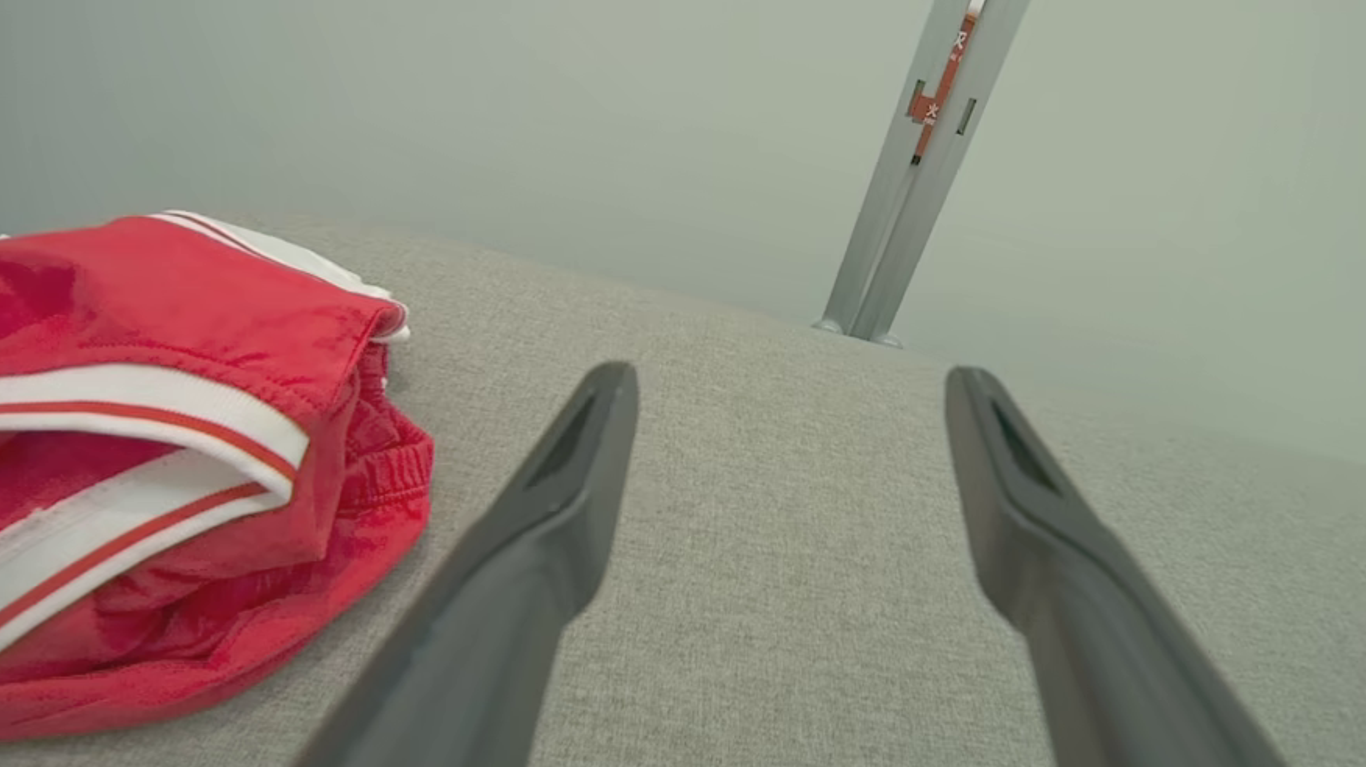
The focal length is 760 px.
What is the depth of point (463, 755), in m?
0.061
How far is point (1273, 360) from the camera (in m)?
0.870
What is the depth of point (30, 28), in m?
0.669
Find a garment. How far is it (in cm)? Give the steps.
Location: (75, 468)
Opposite edges: (47, 233), (118, 727)
Apparent span = sqrt((118 - 47)^2 + (727 - 233)^2) = 499 px
Actual span: about 12.8 cm
Distance from the camera = focal length * actual span / apparent span = 760 * 12.8 / 499 = 19.5 cm
